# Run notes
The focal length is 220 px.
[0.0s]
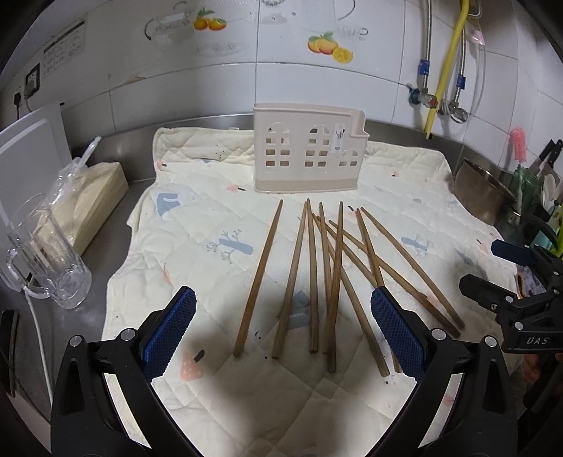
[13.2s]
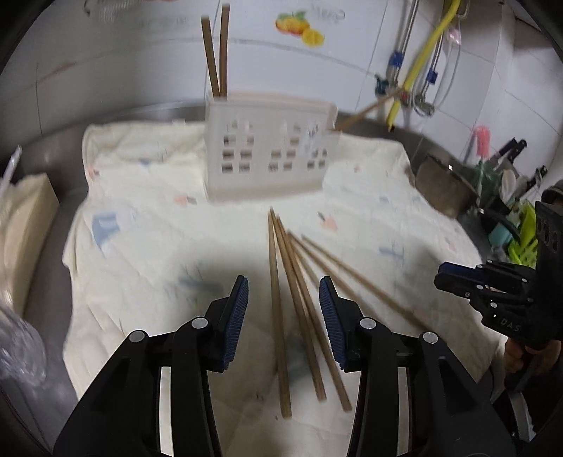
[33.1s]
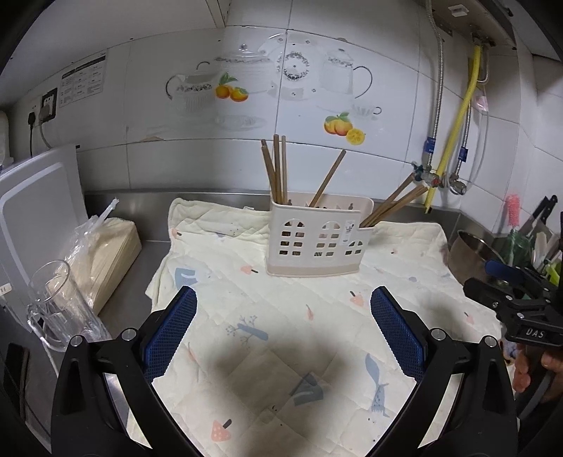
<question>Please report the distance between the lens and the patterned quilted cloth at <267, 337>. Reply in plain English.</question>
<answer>It's roughly 27.2cm from the lens.</answer>
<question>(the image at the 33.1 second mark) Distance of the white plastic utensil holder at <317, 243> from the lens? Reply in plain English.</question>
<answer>36.3cm or so.</answer>
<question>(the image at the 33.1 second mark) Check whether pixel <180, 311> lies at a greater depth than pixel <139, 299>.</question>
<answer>No</answer>
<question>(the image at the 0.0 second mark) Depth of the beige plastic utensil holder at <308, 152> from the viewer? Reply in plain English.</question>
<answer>Approximately 32.1cm.</answer>
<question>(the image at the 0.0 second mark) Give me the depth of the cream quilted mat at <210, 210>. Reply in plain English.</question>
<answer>Depth: 31.2cm.</answer>
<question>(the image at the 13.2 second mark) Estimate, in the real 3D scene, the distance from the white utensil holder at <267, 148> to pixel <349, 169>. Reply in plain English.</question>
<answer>It comes to 25.3cm.</answer>
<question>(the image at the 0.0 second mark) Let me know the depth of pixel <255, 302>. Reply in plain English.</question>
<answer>That's 20.5cm.</answer>
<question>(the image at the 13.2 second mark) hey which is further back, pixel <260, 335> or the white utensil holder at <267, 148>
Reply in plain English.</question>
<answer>The farther one is the white utensil holder at <267, 148>.</answer>
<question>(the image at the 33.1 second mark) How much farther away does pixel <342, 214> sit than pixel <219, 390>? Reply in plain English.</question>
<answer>Something like 14.9cm.</answer>
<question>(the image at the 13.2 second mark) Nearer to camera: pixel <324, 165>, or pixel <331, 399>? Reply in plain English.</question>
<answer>The nearer one is pixel <331, 399>.</answer>
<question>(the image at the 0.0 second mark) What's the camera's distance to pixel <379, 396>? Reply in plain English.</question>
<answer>Pixel <379, 396> sits about 13.0cm away.</answer>
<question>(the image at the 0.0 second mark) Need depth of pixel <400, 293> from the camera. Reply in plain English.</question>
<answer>I'd estimate 21.4cm.</answer>
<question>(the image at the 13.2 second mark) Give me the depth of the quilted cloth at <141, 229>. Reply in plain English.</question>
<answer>Roughly 22.1cm.</answer>
